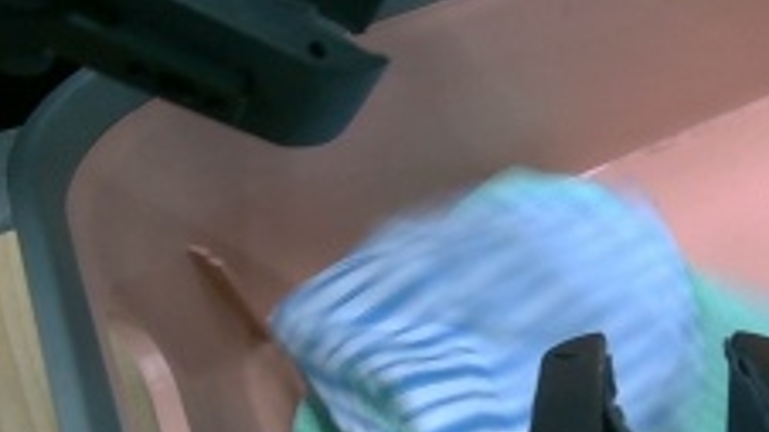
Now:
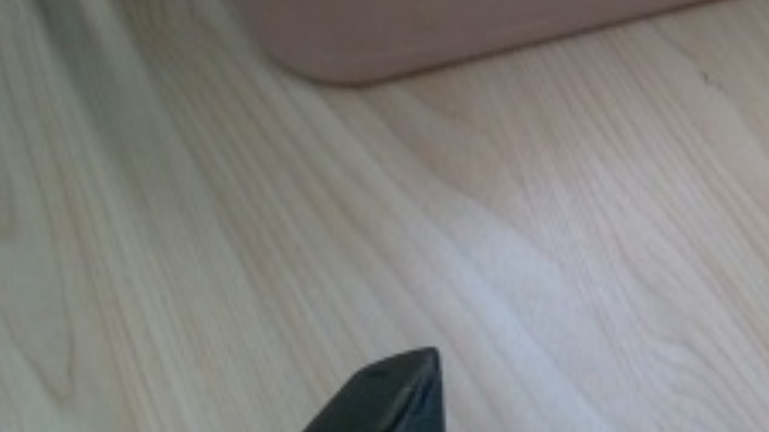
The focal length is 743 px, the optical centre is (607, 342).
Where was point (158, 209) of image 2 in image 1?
out of view
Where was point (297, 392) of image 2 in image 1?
out of view
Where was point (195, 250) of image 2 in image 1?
out of view
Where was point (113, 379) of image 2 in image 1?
out of view
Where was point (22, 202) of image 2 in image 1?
out of view
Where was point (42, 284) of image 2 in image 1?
out of view
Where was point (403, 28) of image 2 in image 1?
out of view
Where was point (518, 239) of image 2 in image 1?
out of view
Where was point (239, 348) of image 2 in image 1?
out of view
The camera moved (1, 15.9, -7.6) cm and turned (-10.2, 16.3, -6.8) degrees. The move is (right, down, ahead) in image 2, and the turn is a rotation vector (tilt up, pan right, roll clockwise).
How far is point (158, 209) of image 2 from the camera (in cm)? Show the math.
Same point in image 1: out of view, so can't triangulate
Depth ~ 20.3 cm
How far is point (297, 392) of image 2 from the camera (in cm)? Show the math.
Same point in image 1: out of view, so can't triangulate
Depth ~ 19.6 cm
